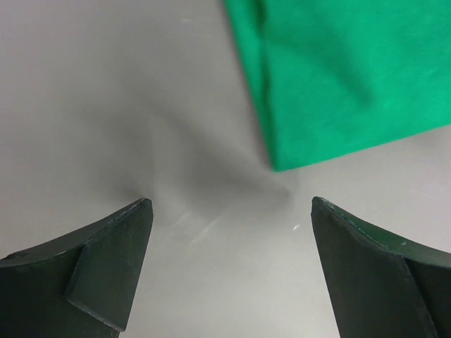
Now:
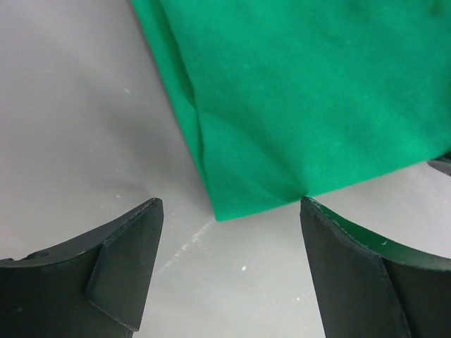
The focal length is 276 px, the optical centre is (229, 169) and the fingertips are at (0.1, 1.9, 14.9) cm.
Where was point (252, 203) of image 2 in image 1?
[320, 148]
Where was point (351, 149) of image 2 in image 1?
[443, 80]
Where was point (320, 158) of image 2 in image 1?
[406, 90]
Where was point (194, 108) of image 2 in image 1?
[261, 39]
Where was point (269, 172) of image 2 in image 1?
[345, 109]
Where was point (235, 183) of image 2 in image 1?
[305, 123]
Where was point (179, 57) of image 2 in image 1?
out of view
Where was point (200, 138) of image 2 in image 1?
[265, 74]
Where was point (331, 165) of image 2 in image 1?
[415, 100]
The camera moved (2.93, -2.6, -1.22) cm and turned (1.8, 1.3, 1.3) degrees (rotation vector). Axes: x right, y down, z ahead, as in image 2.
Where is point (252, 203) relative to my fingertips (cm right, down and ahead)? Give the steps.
Same point in image 1: (320, 148)
Lens distortion: small
Corrected for the turn = (320, 148) rotated by (-1.8, -1.3, -1.3) degrees = (313, 155)
Parallax in x = 313 - 252 = 61 px
Pixels from centre = 313 - 229 = 84 px
Depth = (focal length * move right - pixels from centre * move ahead) / parallax = (276 * 2.93 - 84 * (-1.22)) / 61 = (808.68 - (-102.48)) / 61 = 911.16 / 61 = 14.9 cm
Right of the camera = (x - centre x) * depth / focal length = (252 - 229) * 14.9 / 276 = 1.2 cm
Down from the camera = (y - centre y) * depth / focal length = (203 - 169) * 14.9 / 276 = 1.8 cm
Offset = (right, down, depth) - fingertips = (1.2, 1.8, 14.9) - (0.1, 1.9, 14.9) = (1.1, -0.1, 0.0) cm
Between the fingers? yes
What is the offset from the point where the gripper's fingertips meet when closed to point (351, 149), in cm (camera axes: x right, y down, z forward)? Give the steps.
Same point in image 1: (443, 80)
Lens distortion: small
Corrected for the turn = (443, 80) rotated by (-1.8, -1.3, -1.3) degrees = (429, 86)
Parallax in x = 429 - 351 = 78 px
Pixels from centre = 429 - 229 = 200 px
Depth = (focal length * move right - pixels from centre * move ahead) / parallax = (276 * 2.93 - 200 * (-1.22)) / 78 = (808.68 - (-244)) / 78 = 1052.68 / 78 = 13.5 cm
Right of the camera = (x - centre x) * depth / focal length = (351 - 229) * 13.5 / 276 = 6.0 cm
Down from the camera = (y - centre y) * depth / focal length = (149 - 169) * 13.5 / 276 = -1.0 cm
Offset = (right, down, depth) - fingertips = (6.0, -1.0, 13.5) - (0.1, 1.9, 14.9) = (5.9, -2.9, -1.4) cm
Between the fingers? no
